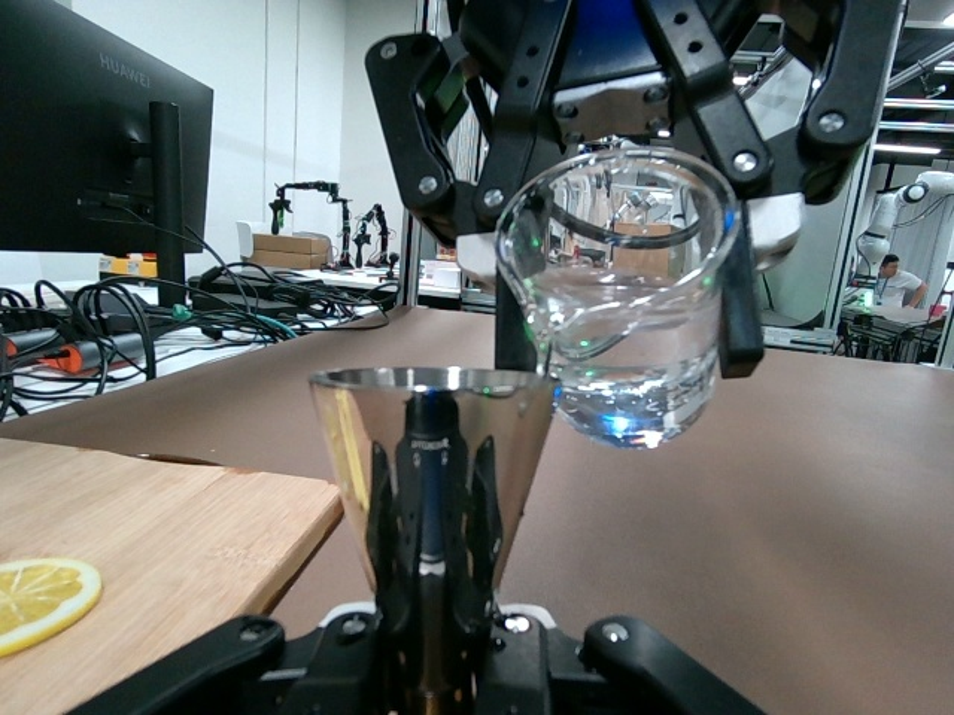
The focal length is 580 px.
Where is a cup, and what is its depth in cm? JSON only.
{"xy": [614, 245], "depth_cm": 14.7}
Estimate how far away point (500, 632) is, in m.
0.11
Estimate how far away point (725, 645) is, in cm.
26.1
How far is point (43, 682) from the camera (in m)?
0.19
